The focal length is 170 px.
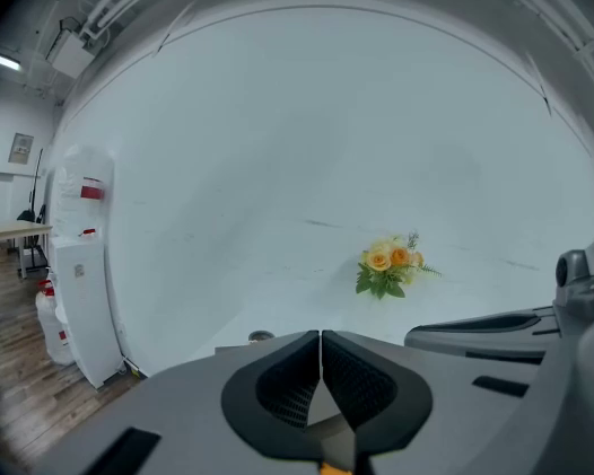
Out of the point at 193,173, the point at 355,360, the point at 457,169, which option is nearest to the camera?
the point at 355,360

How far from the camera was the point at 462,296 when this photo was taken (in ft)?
1.216

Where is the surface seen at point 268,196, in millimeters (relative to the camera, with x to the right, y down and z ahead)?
(-82, -115, 480)

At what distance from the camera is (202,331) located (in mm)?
535

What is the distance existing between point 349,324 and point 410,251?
0.273 meters

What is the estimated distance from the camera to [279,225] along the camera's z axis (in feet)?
1.559

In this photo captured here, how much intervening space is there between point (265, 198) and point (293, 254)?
177 mm

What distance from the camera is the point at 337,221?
0.445 meters

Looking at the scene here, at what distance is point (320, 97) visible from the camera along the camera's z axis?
44.5 centimetres

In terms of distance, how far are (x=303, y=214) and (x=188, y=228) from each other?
39.0cm

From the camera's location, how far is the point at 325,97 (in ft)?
1.449

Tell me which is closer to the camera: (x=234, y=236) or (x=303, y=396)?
(x=303, y=396)

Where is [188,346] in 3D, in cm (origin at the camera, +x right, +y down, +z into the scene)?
(-44.8, 42.2, 55.4)

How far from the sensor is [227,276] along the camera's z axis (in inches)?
20.04

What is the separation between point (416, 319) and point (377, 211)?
35.1 centimetres

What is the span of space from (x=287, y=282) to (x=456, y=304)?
0.543 meters

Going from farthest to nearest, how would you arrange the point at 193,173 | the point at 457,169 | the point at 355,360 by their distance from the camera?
the point at 193,173, the point at 457,169, the point at 355,360

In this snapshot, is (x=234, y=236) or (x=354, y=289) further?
(x=234, y=236)

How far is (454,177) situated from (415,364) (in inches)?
22.71

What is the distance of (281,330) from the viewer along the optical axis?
42.8 centimetres

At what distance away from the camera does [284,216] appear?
1.549ft

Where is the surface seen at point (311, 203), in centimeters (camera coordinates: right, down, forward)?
(3.7, -9.2, 45.7)

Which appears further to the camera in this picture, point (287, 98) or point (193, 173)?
point (193, 173)
